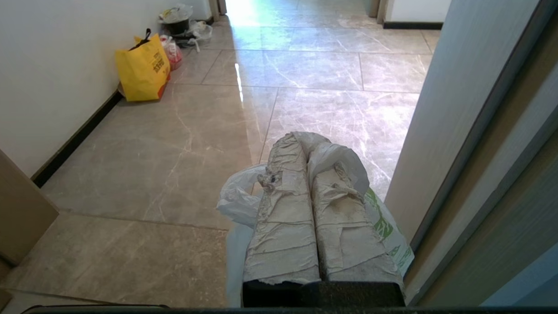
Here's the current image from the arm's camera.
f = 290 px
Work out how far the spot at 366,101 is from the camera's viewpoint.
Answer: about 137.9 centimetres
What is the depth value of the spot at 36,30?
Answer: about 102.1 centimetres
In this image, is the spot at 273,128 over 50 centimetres away from the camera?
Answer: yes
